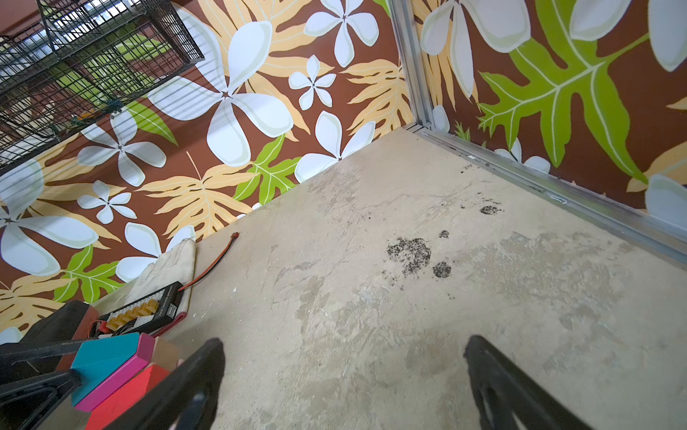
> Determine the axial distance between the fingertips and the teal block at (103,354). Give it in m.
0.08 metres along the approach axis.
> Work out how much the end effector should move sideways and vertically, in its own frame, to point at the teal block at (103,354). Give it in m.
In the end effector's frame, pointing the fingers straight at the teal block at (103,354) calls for a shift of 0.21 metres left and 0.12 metres down.
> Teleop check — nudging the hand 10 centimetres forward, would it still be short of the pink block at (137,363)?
No.
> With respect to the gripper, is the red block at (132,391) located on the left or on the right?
I'd say left.
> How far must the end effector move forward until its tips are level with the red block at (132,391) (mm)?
It's 64 millimetres.
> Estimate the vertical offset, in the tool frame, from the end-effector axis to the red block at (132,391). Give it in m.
The up/down move of the end effector in its own frame that lines it up with the red block at (132,391) is 0.14 metres down.
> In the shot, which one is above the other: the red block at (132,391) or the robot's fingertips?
The robot's fingertips appear above the red block at (132,391) in the shot.
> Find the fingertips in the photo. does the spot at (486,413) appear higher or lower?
In the photo, the spot at (486,413) appears lower than the fingertips.
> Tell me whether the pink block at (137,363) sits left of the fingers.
Yes.
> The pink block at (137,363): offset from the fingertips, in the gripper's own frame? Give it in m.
Go 0.19 metres left, 0.13 metres down and 0.08 metres forward.
